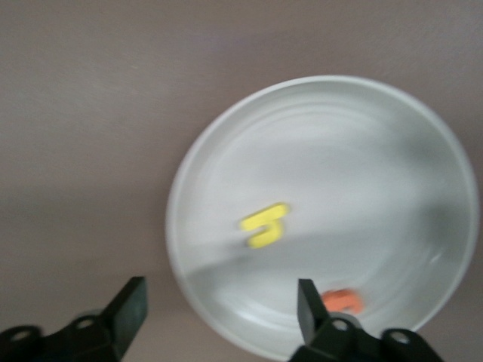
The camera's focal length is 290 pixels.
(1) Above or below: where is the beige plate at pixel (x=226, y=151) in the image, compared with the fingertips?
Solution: above
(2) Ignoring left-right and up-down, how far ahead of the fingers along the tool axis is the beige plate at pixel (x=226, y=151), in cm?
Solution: 4 cm
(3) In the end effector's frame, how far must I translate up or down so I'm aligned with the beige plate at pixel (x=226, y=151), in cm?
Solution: 8 cm up
